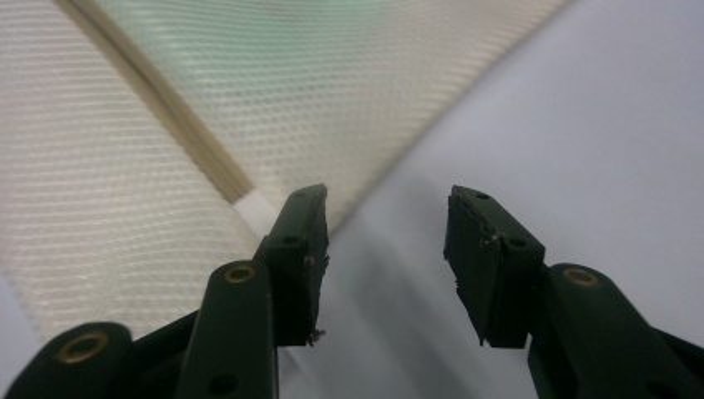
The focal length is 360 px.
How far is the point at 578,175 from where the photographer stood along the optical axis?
6.31 inches

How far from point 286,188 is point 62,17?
15.1 centimetres

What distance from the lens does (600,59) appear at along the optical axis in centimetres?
18.5

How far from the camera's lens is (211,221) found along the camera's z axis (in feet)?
0.467

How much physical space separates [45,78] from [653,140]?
0.940 feet

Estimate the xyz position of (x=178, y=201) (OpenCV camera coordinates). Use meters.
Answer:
(-0.070, 0.001, 0.146)

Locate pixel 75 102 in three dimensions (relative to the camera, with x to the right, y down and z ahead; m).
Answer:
(-0.126, -0.044, 0.163)

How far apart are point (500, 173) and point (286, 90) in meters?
0.102

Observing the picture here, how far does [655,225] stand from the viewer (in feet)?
0.502

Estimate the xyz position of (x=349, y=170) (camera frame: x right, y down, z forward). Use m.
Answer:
(-0.001, -0.012, 0.150)

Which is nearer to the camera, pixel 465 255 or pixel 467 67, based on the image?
pixel 465 255

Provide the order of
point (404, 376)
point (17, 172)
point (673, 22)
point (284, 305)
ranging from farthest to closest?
point (673, 22)
point (17, 172)
point (404, 376)
point (284, 305)

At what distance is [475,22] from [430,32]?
24 mm

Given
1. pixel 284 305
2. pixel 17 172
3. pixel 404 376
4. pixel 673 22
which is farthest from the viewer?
pixel 673 22

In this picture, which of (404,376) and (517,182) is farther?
(517,182)

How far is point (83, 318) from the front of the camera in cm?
12.2

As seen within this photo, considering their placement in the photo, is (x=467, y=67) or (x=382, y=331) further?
(x=467, y=67)

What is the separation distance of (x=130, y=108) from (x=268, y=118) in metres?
0.065

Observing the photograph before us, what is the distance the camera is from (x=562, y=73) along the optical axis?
0.181m

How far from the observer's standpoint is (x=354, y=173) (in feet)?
0.492

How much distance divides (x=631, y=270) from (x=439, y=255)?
7.9cm

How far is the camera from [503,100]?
6.83 inches

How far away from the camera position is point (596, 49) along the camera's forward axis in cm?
18.7
